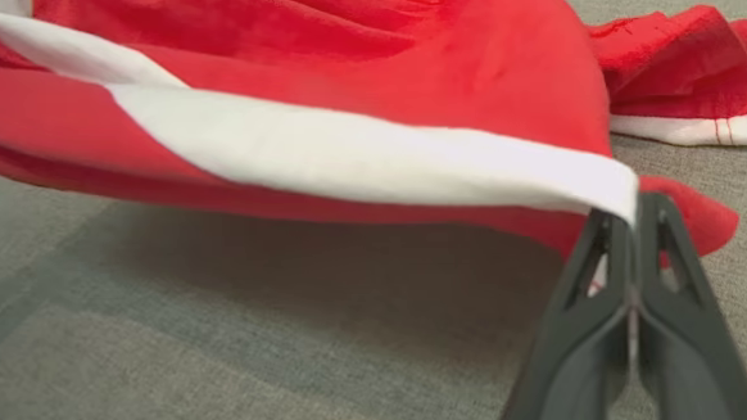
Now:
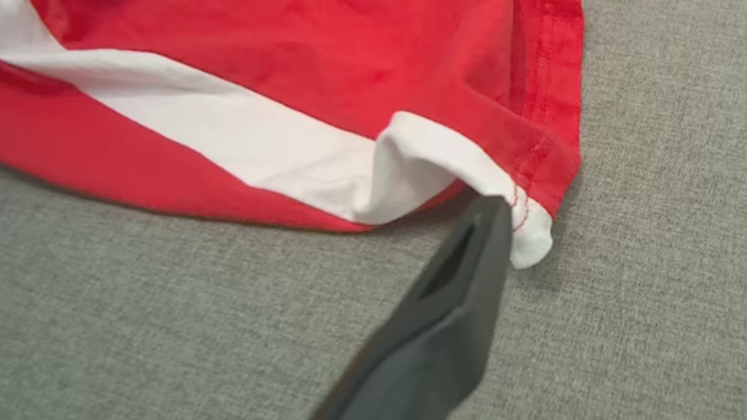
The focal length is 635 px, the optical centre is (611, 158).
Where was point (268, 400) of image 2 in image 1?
out of view
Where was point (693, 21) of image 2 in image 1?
out of view
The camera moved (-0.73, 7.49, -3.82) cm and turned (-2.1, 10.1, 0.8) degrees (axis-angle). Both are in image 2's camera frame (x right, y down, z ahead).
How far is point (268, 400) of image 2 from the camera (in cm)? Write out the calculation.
Same point in image 1: out of view, so can't triangulate
Depth by eye ≈ 16.4 cm
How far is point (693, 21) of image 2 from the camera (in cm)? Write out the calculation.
Same point in image 1: out of view, so can't triangulate
Depth by eye ≈ 25.7 cm
